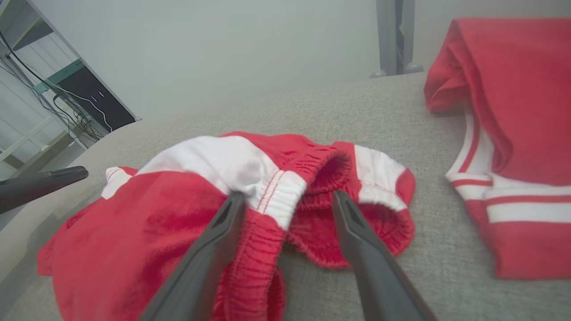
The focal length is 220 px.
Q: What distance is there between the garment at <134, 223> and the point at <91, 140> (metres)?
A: ~1.762 m
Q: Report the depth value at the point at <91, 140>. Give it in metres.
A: I'd say 1.384 m.
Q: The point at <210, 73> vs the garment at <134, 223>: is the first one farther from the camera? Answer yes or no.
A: Yes
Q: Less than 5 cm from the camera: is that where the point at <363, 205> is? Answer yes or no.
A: No
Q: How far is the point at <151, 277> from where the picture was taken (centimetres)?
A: Looks like 8.9 cm.
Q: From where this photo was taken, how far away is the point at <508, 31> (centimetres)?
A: 12.9 cm from the camera.
